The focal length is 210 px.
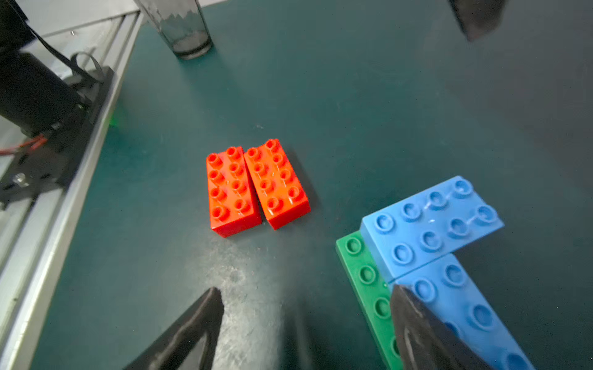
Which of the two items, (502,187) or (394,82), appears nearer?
(502,187)

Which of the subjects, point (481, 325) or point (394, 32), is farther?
point (394, 32)

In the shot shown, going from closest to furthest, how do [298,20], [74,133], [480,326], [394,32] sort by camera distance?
[480,326] < [74,133] < [394,32] < [298,20]

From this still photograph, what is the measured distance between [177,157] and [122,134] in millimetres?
90

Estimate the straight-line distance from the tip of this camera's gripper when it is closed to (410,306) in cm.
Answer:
4.6

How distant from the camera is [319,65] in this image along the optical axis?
26.5 cm

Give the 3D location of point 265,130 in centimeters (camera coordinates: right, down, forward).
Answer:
(-3.3, -5.2, 21.7)

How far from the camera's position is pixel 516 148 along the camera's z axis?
6.88 inches

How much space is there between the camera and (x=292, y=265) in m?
0.149

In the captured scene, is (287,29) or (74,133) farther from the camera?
(287,29)

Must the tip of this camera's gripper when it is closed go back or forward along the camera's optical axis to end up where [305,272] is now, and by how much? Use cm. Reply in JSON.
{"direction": "forward", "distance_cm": 5.0}

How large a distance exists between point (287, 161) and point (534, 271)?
176 mm

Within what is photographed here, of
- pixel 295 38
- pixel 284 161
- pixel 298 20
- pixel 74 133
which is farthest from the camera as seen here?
pixel 298 20

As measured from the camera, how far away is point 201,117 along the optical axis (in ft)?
0.789

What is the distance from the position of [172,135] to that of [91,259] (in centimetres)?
12.8

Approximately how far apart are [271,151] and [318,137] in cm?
5.6

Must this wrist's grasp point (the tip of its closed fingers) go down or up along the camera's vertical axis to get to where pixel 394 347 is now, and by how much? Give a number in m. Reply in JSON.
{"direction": "down", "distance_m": 0.022}

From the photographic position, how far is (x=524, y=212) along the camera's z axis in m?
0.149

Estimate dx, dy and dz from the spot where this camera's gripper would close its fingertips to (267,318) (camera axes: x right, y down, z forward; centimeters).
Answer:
(-2.0, 3.1, 3.8)

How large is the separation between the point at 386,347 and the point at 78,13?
72.9 cm

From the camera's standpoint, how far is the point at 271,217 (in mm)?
146

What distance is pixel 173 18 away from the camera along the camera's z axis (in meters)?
0.271

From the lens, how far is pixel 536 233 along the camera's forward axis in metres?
0.141

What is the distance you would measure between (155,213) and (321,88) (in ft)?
0.680

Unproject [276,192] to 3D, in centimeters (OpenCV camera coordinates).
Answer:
(-1.6, 0.6, 15.5)

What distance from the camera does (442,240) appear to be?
0.107 meters

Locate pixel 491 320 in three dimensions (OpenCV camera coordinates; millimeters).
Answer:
(82, 54, 88)
